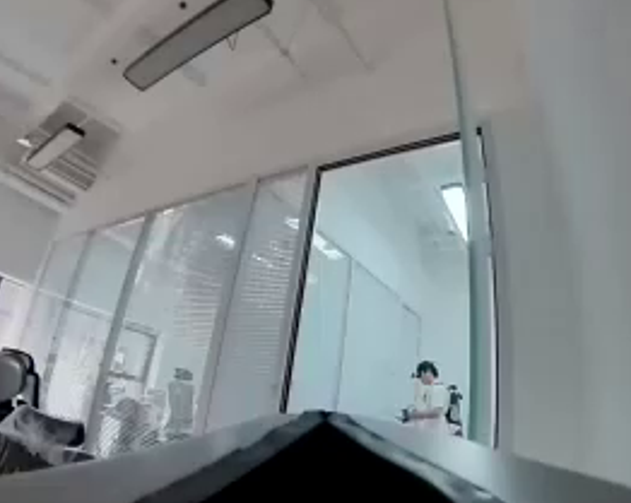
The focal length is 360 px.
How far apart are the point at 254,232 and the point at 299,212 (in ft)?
1.025

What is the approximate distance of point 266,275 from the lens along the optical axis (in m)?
1.861

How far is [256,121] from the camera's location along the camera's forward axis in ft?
7.991

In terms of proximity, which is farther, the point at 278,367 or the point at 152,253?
the point at 152,253

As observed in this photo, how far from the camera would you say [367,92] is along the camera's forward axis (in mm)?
1934

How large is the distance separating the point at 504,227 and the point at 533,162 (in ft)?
0.978

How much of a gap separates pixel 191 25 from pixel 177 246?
1.403m

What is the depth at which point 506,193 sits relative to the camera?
50.67 inches

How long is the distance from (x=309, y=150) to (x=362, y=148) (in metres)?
0.353

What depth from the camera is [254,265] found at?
1935mm

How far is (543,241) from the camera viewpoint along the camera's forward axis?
1144mm

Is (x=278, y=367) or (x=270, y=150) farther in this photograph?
(x=270, y=150)

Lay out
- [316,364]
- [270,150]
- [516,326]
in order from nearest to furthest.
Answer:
[516,326], [316,364], [270,150]

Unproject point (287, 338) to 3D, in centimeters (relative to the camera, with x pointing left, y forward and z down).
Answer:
(12.7, 163.7, 39.5)

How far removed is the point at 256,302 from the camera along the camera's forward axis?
5.994 ft

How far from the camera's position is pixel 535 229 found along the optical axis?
46.17 inches

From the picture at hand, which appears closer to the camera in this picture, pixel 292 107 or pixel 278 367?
pixel 278 367

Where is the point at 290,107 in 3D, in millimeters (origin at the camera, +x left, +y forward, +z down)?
(171, 2273, -944)

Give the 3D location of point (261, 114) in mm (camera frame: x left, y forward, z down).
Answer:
(386, 2439, -959)

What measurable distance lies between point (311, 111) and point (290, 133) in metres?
0.189

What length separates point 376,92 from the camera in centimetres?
188.8

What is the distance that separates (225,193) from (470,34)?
1.749m

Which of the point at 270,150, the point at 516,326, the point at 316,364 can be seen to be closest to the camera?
the point at 516,326
